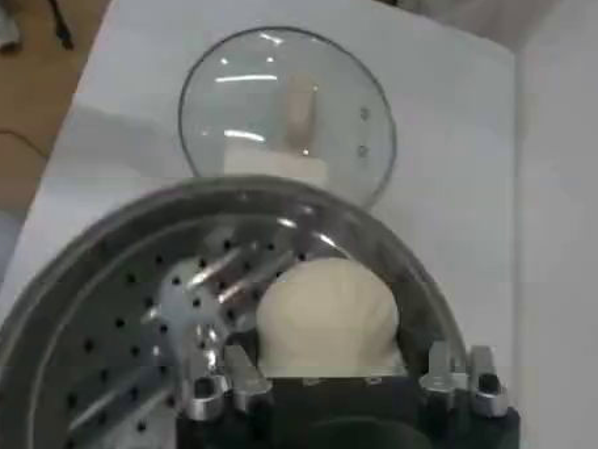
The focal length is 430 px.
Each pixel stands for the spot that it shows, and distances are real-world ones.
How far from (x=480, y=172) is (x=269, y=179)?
41.2 centimetres

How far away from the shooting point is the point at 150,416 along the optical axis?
299 millimetres

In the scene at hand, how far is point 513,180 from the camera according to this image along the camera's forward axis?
0.61 m

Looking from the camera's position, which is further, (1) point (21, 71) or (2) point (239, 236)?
(1) point (21, 71)

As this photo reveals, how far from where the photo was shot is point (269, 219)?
0.35m

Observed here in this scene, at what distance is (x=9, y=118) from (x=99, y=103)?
3.003ft

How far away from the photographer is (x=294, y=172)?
12.91 inches

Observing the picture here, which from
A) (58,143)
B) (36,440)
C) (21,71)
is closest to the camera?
(36,440)

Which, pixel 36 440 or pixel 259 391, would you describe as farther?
pixel 36 440

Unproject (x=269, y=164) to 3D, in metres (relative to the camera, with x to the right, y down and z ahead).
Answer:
(-0.022, -0.045, 0.325)

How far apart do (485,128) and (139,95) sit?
0.48 meters

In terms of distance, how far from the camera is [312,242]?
359 millimetres

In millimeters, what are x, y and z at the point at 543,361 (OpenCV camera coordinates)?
(288, 161, 487)

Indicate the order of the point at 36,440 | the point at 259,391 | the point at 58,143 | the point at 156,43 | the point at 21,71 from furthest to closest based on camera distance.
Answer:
the point at 21,71
the point at 156,43
the point at 58,143
the point at 36,440
the point at 259,391

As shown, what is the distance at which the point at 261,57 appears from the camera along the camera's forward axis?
1.947 feet

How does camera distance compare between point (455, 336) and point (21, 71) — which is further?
point (21, 71)

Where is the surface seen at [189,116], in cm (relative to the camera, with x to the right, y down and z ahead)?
(-13.8, -13.6, 54.6)

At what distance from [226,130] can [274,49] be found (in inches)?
5.78

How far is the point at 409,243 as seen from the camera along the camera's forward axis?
1.791ft

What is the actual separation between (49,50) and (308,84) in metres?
1.18

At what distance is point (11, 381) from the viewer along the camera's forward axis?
0.25m

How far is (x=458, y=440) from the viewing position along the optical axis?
0.12 m

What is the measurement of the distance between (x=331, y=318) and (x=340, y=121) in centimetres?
43.5
